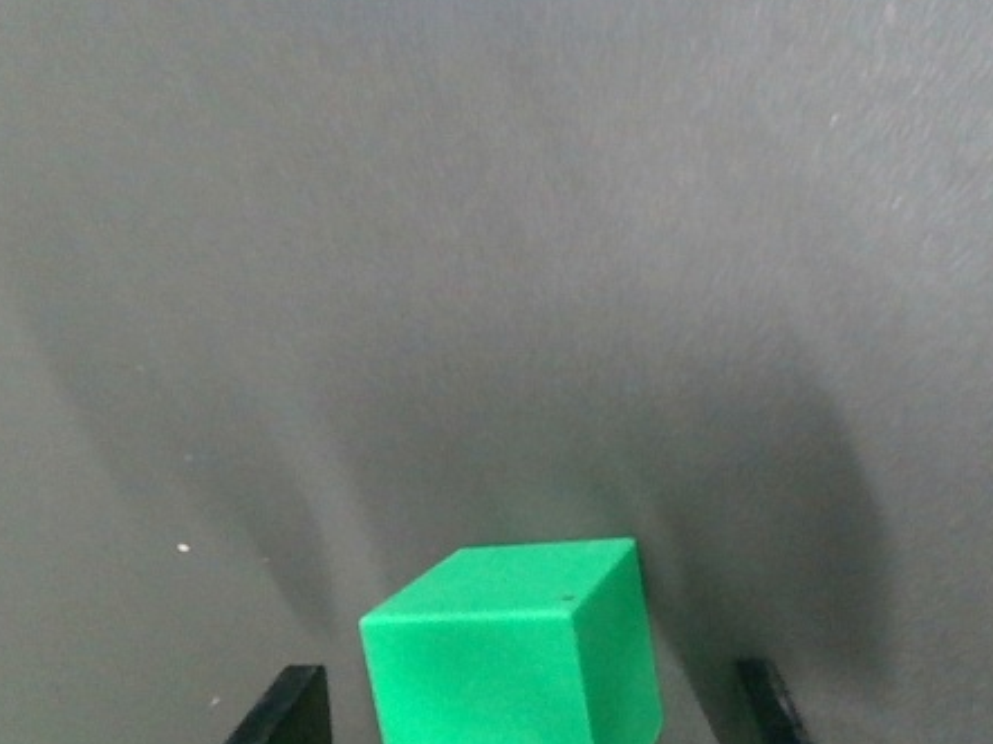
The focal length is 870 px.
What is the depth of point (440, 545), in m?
0.17
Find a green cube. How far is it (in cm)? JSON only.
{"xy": [512, 659], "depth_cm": 12.2}
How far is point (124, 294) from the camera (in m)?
0.18
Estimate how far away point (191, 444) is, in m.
0.18
